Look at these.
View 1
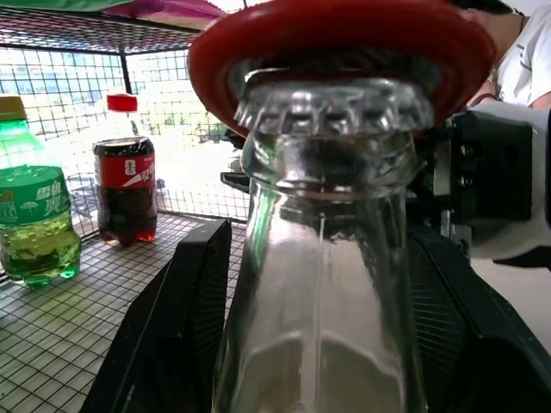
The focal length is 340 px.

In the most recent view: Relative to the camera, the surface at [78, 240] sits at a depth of 0.327 m.
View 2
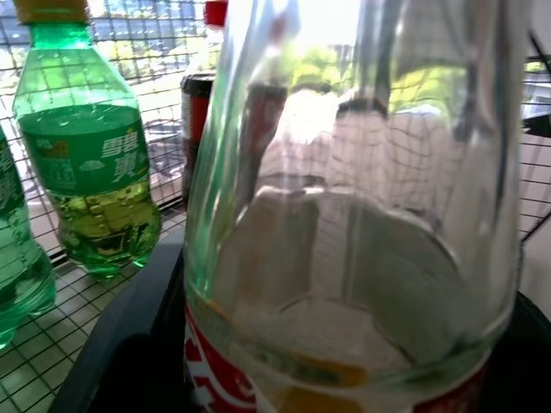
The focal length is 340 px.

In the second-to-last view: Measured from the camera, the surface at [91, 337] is 0.248 m away.
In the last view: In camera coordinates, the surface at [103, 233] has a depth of 0.206 m.
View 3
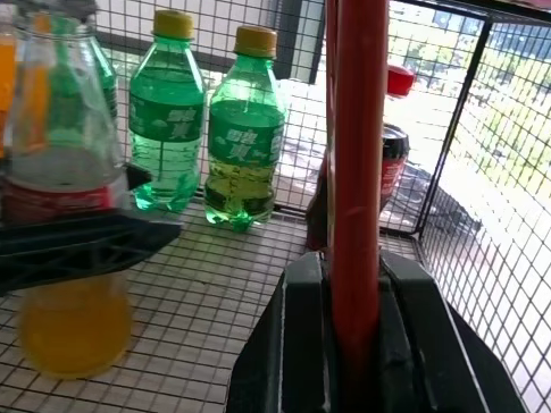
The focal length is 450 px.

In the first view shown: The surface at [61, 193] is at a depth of 0.293 m.
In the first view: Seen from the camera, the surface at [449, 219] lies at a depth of 0.130 m.
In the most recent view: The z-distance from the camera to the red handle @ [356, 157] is 0.062 m.
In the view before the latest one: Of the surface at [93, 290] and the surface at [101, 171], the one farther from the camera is the surface at [93, 290].
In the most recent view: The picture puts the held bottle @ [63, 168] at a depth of 0.203 m.
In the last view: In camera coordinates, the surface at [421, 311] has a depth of 0.066 m.
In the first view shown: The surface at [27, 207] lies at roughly 0.270 m from the camera.
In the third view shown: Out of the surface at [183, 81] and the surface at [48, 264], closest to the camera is the surface at [48, 264].
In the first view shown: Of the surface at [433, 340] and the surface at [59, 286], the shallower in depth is the surface at [433, 340].
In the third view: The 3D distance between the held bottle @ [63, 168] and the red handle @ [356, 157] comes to 0.176 m.
